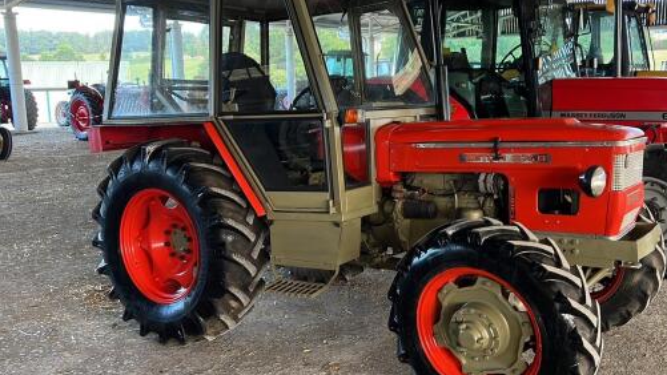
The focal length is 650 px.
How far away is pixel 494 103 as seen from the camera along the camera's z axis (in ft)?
17.9

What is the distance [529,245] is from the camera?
256 cm

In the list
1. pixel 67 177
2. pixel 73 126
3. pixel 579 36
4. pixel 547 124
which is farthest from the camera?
pixel 73 126

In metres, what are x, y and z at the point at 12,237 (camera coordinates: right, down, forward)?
(-3.04, 0.47, 6.27)

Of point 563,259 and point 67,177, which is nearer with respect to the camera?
point 563,259

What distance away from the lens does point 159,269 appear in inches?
154

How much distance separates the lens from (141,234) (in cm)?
391

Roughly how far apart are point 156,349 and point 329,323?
99 cm

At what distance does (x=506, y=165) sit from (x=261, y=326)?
5.70 feet

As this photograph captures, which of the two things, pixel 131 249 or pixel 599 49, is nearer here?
pixel 131 249

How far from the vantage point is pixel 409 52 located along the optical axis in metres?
3.79

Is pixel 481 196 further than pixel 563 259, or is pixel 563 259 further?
pixel 481 196

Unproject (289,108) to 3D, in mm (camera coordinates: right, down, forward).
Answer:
(-229, -415, 3415)

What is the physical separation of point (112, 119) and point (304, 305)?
166 cm

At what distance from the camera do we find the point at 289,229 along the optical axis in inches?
135

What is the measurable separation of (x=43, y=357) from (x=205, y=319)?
934mm

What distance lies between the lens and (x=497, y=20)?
5311mm

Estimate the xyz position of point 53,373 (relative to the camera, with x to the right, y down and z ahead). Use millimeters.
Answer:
(-1417, 943, 3338)

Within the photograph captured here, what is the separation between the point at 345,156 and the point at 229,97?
712 mm

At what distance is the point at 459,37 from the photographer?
218 inches

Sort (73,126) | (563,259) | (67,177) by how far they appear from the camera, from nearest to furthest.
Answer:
(563,259) < (67,177) < (73,126)

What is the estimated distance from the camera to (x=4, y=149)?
12081 millimetres

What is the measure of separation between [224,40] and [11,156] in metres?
10.6
